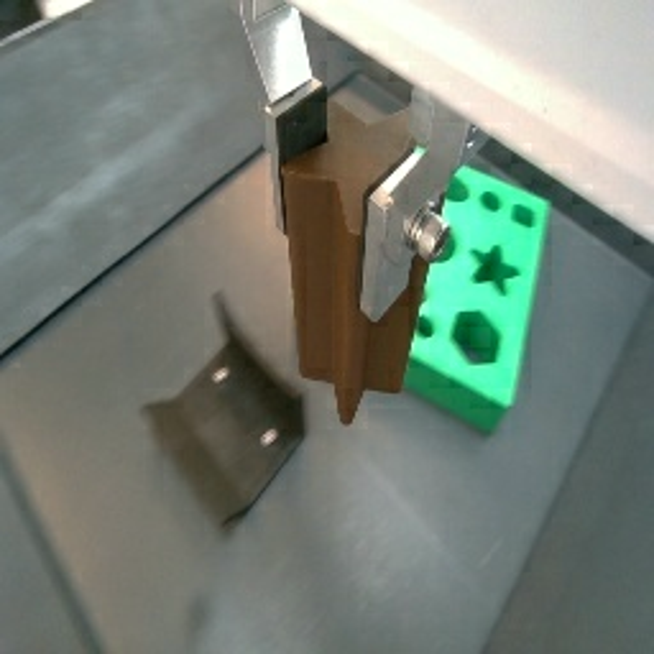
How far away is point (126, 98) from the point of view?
0.498m

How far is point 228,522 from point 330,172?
28.6 cm

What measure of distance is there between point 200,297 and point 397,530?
29.5 centimetres

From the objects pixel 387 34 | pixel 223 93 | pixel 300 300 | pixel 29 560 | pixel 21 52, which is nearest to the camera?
pixel 387 34

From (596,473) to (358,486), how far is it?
22.4 centimetres

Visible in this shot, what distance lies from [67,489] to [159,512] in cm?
9.4

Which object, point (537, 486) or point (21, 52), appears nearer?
point (537, 486)

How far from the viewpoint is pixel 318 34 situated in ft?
2.102

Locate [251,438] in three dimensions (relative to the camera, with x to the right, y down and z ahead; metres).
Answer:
(-0.068, 0.084, 0.399)

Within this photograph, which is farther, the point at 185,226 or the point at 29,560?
the point at 185,226

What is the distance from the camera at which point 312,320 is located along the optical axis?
167 mm

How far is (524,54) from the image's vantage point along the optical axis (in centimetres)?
6.8

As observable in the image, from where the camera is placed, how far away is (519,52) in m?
0.068

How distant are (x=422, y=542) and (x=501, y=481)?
0.310 ft

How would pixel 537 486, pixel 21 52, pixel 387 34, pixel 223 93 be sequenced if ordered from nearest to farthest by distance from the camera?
pixel 387 34
pixel 537 486
pixel 21 52
pixel 223 93

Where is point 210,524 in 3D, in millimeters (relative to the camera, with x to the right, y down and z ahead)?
(-102, 139, 371)

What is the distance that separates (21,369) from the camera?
0.438 m

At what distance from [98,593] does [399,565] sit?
267mm

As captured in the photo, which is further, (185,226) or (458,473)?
(185,226)

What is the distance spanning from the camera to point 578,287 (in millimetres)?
490

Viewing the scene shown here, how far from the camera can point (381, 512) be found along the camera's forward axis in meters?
0.377

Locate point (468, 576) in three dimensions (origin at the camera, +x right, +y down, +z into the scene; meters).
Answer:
(0.133, 0.167, 0.354)

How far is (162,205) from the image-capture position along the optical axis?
20.49 inches
